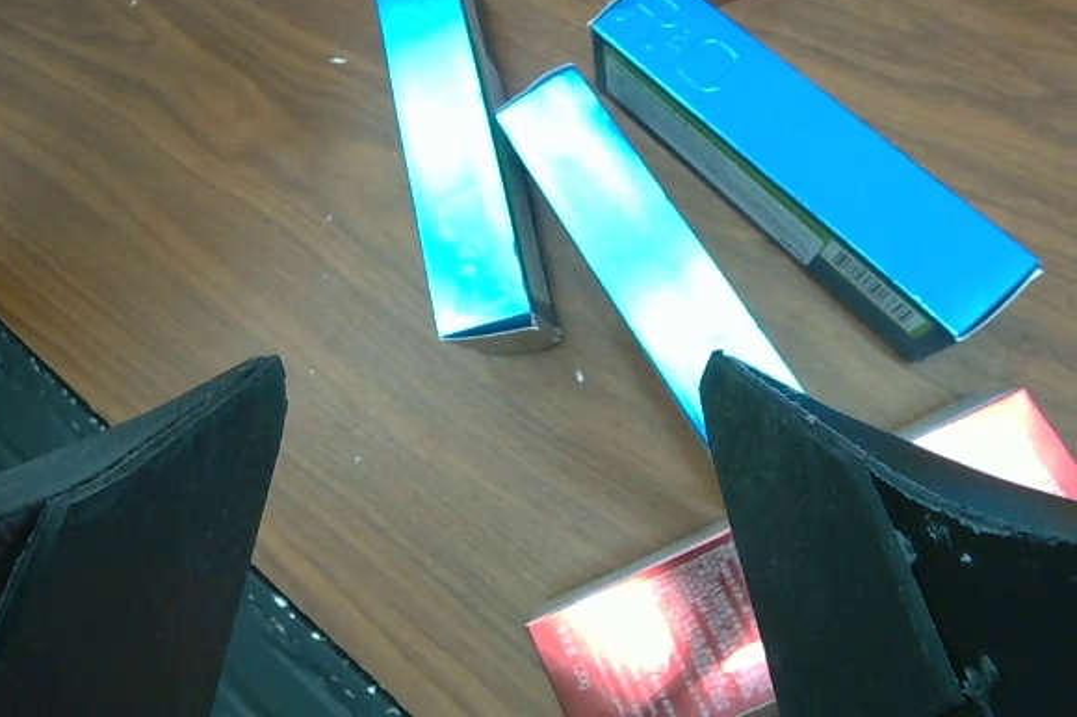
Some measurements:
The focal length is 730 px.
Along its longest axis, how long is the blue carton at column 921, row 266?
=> 18.7 cm
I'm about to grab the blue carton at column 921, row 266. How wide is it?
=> 5.6 cm
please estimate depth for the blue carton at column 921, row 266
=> 25.5 cm
